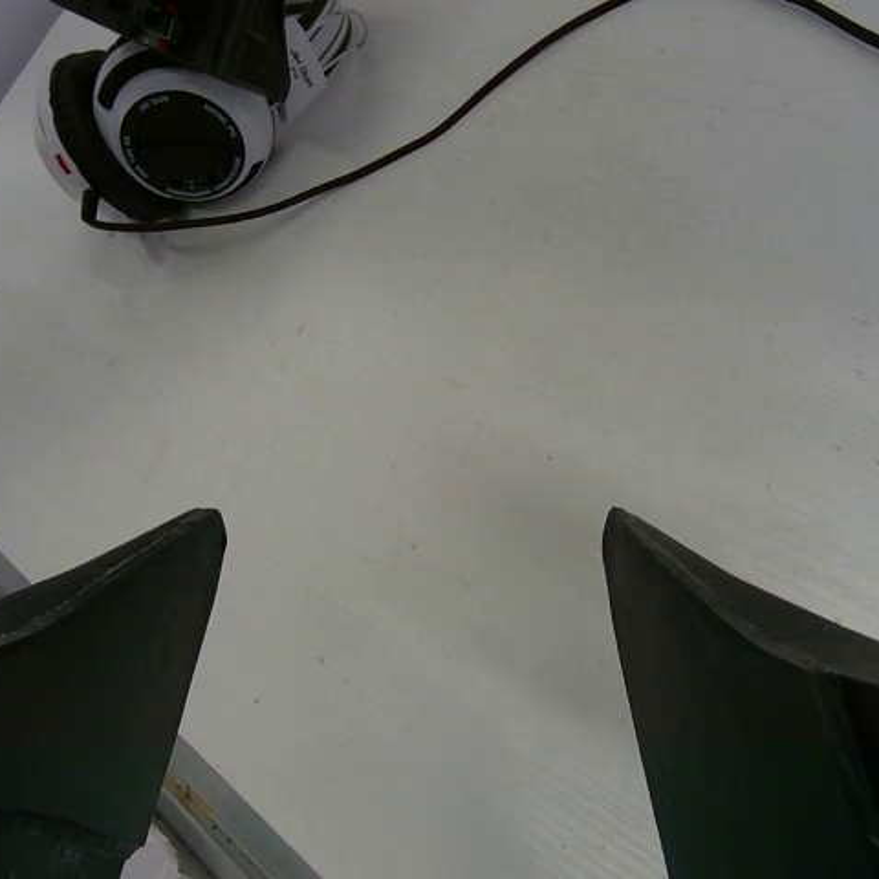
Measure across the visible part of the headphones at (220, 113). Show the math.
Real span ≈ 16.6 cm
Edge pixels: (39, 151), (320, 93)
Span in pixels = √((320 − 39)² + (151 − 93)²) = 287 px
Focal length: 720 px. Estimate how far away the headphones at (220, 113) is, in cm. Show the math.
Depth = focal length × real span / span in pixels = 720 × 16.6 / 287 = 41.6 cm
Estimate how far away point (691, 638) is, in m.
0.10
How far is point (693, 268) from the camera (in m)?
0.31
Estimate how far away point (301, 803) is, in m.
0.31
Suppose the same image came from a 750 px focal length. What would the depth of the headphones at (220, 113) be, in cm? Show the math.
Depth = focal length × real span / span in pixels = 750 × 16.6 / 287 = 43.4 cm
